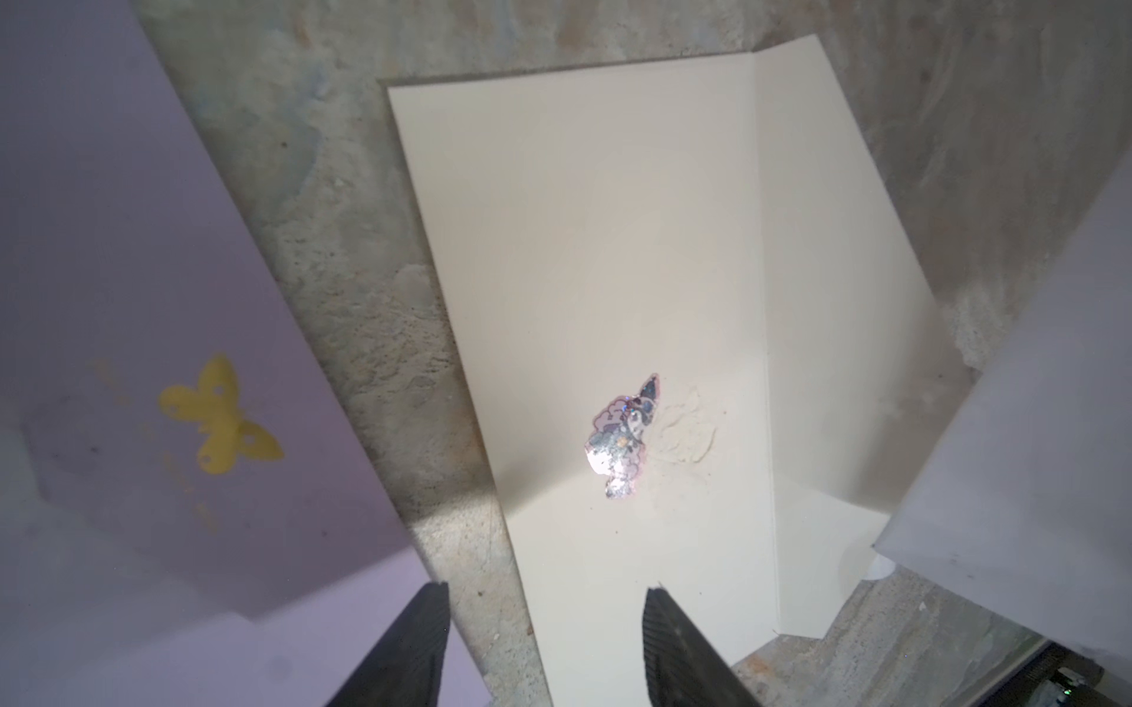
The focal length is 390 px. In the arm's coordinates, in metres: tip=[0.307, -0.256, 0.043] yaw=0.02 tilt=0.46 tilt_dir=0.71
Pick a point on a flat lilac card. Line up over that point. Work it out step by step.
Flat lilac card: pixel (122, 276)
Going straight down, the gripper lands at: (505, 532)
Error right in the image: about -0.081 m
Error up in the image: about 0.073 m
Image right, in the arm's axes = (cos(yaw), sin(yaw)) = (cos(0.02), sin(0.02)) = (1.000, 0.020)
Image up, in the arm's axes = (-sin(yaw), cos(yaw)) = (-0.020, 1.000)
Move = error right * image right + error up * image up = -0.081 * (1.000, 0.020) + 0.073 * (-0.020, 1.000) = (-0.082, 0.071) m
Target = tip + move = (0.307, -0.256) + (-0.082, 0.071) = (0.225, -0.185) m
Distance to move = sqrt((-0.082)^2 + 0.071^2) = 0.108 m
Lined up already (within 0.02 m)? 0.108 >= 0.02, so no
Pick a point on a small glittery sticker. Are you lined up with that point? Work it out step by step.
Small glittery sticker: pixel (622, 440)
Going straight down, the gripper lands at: (505, 532)
Error right in the image: about 0.039 m
Error up in the image: about 0.023 m
Image right, in the arm's axes = (cos(yaw), sin(yaw)) = (cos(0.02), sin(0.02)) = (1.000, 0.020)
Image up, in the arm's axes = (-sin(yaw), cos(yaw)) = (-0.020, 1.000)
Move = error right * image right + error up * image up = 0.039 * (1.000, 0.020) + 0.023 * (-0.020, 1.000) = (0.039, 0.024) m
Target = tip + move = (0.307, -0.256) + (0.039, 0.024) = (0.346, -0.232) m
Distance to move = sqrt(0.039^2 + 0.024^2) = 0.046 m
Lined up (within 0.02 m)? 0.046 >= 0.02, so no
